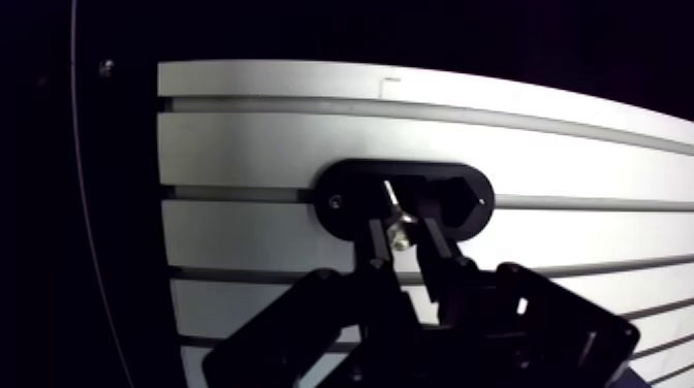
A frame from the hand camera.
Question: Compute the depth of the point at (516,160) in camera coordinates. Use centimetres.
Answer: It's roughly 22.2 cm from the lens.

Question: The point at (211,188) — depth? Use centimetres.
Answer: It's roughly 22.0 cm from the lens.

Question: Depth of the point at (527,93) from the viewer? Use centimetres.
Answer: 21.3 cm or so.

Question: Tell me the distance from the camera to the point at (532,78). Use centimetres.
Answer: Its depth is about 21.2 cm.

